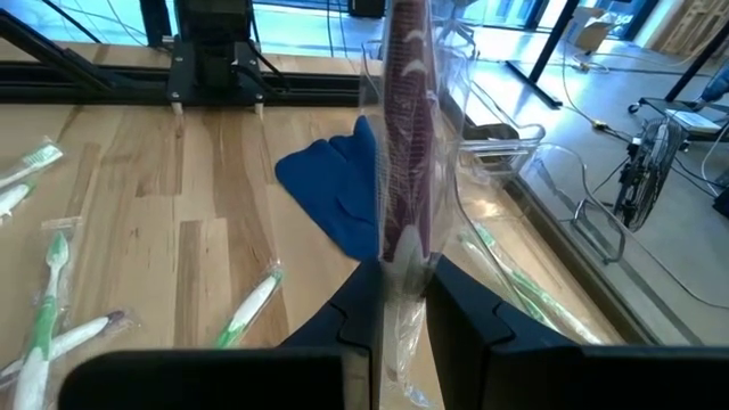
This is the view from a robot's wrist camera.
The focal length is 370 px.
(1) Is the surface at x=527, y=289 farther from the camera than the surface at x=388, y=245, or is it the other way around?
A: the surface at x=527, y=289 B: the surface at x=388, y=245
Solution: A
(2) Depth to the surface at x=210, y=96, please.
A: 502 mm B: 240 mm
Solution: A
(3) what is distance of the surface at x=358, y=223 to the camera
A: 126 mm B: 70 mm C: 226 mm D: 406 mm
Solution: D
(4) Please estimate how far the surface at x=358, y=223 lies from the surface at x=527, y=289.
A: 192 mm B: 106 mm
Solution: A
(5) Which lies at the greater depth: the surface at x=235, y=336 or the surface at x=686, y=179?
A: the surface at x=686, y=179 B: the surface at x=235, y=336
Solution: A
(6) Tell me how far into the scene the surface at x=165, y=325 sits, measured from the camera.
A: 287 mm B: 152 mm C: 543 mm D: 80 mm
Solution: A
